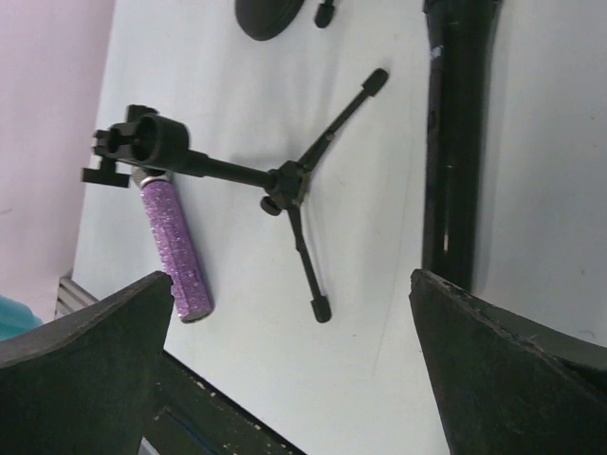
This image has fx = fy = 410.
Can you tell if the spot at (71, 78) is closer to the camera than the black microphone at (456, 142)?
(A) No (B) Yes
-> (A)
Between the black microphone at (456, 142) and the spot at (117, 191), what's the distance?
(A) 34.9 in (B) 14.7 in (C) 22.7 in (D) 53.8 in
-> (C)
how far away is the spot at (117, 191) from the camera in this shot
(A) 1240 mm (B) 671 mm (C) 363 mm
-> (B)
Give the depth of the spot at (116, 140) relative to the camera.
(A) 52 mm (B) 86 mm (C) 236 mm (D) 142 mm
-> (C)
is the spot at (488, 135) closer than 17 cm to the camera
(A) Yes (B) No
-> (B)
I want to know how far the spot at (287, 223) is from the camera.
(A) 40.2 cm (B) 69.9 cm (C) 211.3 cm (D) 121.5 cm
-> (A)
